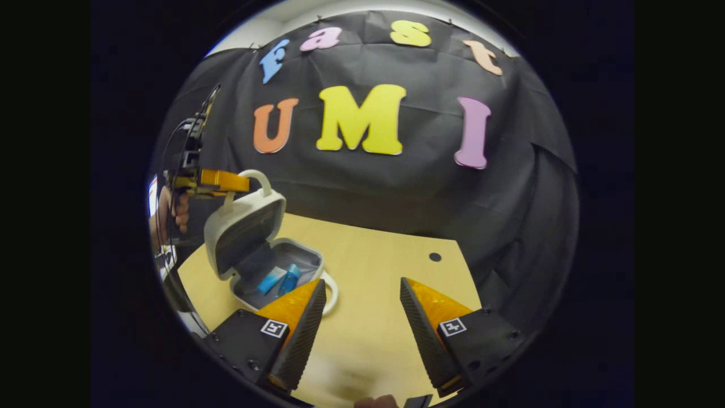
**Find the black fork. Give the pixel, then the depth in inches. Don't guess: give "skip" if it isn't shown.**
skip

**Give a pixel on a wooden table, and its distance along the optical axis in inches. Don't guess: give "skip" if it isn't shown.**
374,272, 20.4 inches

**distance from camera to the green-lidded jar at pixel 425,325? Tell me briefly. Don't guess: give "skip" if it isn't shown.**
skip

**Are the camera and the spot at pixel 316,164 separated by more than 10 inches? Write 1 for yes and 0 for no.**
1

